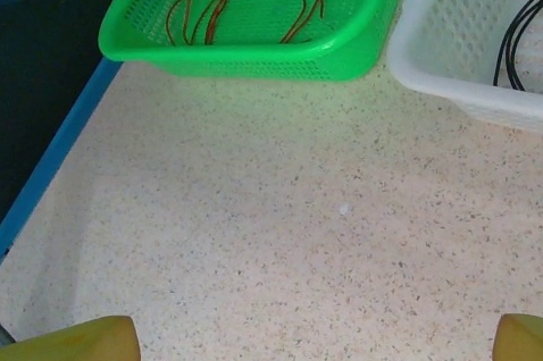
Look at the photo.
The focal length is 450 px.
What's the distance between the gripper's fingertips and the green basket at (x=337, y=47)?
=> about 29.7 cm
